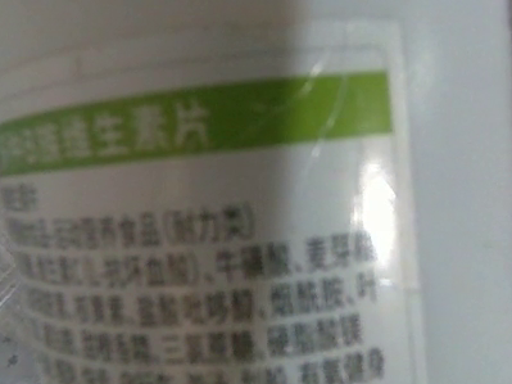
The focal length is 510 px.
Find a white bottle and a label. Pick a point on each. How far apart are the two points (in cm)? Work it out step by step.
White bottle: pixel (249, 100), depth ~ 4.4 cm
Label: pixel (207, 185), depth ~ 4.4 cm
Difference in the image plane ~ 0.8 cm
Depth difference = 4.4 - 4.4 = 0.0 cm
Straight-line distance = sqrt(difference in the image plane**2 + depth difference**2) = sqrt(0.8**2 + 0.0**2) = 0.8 cm
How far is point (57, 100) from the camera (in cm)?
4.5
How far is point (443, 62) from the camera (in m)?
0.049
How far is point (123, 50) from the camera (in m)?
0.043
